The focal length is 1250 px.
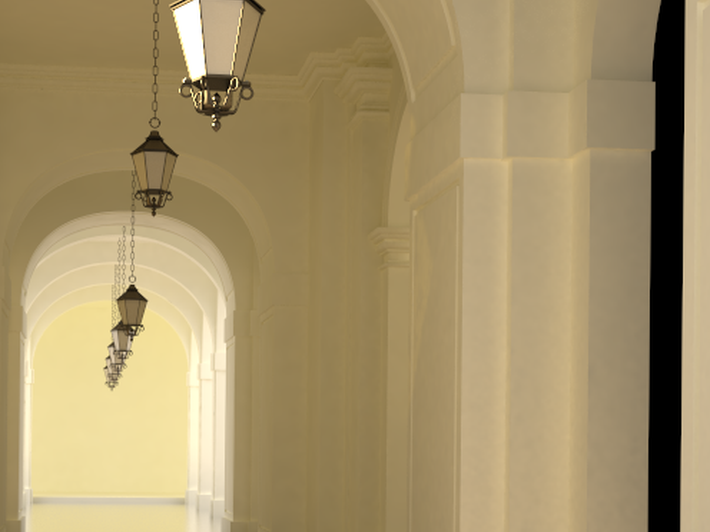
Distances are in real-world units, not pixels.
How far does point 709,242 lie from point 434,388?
3.99 m

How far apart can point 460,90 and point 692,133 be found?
3.44 metres

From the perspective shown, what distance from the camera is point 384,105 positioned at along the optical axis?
15654 mm

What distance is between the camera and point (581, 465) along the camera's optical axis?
8163 millimetres

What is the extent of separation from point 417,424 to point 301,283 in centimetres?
764

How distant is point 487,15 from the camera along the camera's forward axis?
28.8 feet

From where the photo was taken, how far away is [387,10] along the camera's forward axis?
32.5ft

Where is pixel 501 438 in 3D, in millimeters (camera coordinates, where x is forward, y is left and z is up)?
(8397, -973, -1148)

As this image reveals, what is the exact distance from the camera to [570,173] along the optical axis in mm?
8648

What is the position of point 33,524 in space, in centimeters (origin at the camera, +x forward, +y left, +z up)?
(2575, 681, -545)

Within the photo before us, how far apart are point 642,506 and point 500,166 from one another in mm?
2418

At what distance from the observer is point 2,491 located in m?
16.2

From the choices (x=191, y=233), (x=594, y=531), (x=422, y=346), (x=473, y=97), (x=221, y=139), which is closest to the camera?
(x=594, y=531)

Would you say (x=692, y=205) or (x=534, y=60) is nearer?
(x=692, y=205)

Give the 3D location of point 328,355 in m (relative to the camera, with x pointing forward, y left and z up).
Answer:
(15.87, 0.33, -1.13)

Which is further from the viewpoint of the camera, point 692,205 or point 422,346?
point 422,346

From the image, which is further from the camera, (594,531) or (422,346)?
(422,346)

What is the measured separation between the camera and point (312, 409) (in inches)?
640

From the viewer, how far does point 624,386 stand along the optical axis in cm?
820

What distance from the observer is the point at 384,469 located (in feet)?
48.5

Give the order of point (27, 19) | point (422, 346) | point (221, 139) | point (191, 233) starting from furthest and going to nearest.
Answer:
point (191, 233)
point (221, 139)
point (27, 19)
point (422, 346)

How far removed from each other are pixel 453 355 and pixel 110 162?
32.7 feet

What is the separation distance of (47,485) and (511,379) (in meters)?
35.5
